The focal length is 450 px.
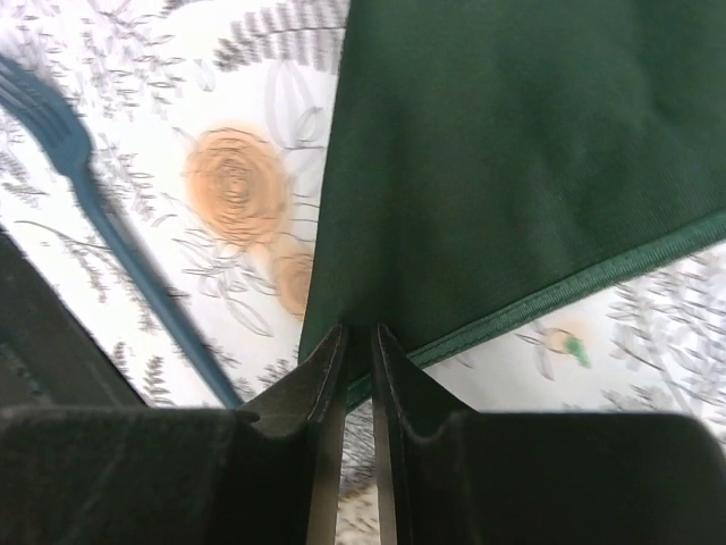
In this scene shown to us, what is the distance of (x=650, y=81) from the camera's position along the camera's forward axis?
0.335 ft

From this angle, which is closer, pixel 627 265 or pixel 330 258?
pixel 627 265

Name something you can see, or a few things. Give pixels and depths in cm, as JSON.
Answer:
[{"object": "napkin", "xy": [512, 159], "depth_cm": 11.8}]

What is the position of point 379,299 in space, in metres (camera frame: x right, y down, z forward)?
(0.005, 0.007, 0.144)

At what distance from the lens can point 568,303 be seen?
0.127 meters

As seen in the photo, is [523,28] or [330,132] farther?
[330,132]

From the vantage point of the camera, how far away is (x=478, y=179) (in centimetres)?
12.2

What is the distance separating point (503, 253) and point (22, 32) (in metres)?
0.175

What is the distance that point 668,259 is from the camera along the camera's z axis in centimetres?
11.3

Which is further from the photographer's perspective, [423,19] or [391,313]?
[391,313]

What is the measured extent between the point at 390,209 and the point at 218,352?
9.7cm

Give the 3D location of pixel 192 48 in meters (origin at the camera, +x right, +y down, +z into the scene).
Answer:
(-0.052, -0.069, 0.133)

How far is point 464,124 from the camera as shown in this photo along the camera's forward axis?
0.117m

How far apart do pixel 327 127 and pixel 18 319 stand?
194 mm

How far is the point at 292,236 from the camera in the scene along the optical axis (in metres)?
0.148

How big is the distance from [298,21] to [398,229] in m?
0.064

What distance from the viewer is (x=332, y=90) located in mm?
125

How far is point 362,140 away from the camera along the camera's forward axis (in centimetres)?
12.7
